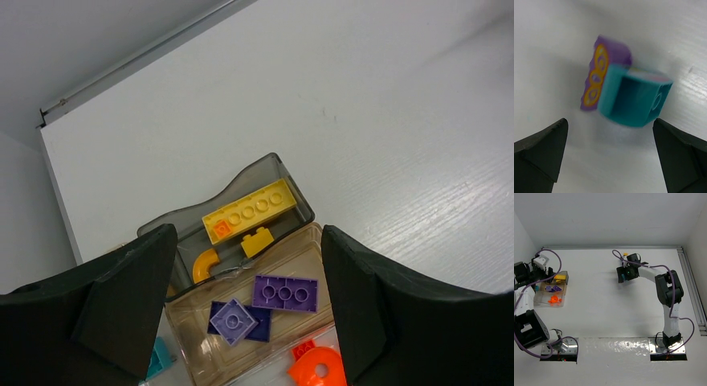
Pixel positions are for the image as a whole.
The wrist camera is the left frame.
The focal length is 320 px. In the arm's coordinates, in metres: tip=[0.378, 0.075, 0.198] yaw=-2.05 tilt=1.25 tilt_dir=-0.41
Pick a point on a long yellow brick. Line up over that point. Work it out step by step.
Long yellow brick: at (245, 215)
Where the gripper would land: (286, 274)
Offset right in the image ≈ -0.039 m
Offset up in the image ≈ 0.058 m
Image right, in the arm's axes = (cos(yaw), sin(yaw)) = (cos(-2.05), sin(-2.05)) = (-0.461, -0.887)
Image up, in the arm's axes = (-sin(yaw), cos(yaw)) = (0.887, -0.461)
Move = offset right · image right + offset up · image up = -0.039 · (-0.461, -0.887) + 0.058 · (0.887, -0.461) = (0.069, 0.008) m
Goal = tip + move = (0.378, 0.075) + (0.069, 0.008) = (0.447, 0.083) m
Distance to move = √(0.069² + 0.008²) = 0.069 m
Lined up to begin with (within 0.02 m)? 0.069 ≥ 0.02, so no
